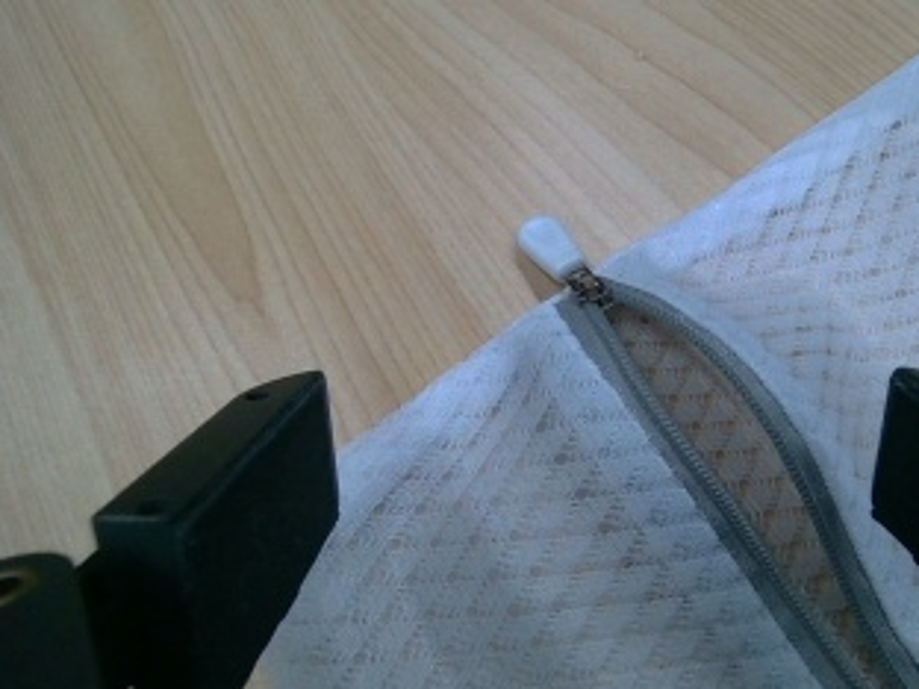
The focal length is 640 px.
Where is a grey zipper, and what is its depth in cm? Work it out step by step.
Position in the image: (726, 454)
Opposite edges: (692, 494), (791, 425)
Apparent span = sqrt((791 - 692)**2 + (494 - 425)**2) = 121 px
True span ~ 2.1 cm
Depth = focal length * true span / apparent span = 640 * 2.1 / 121 = 11.1 cm
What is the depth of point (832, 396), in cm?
12.5
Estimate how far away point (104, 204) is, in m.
0.149
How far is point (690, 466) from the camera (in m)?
0.116
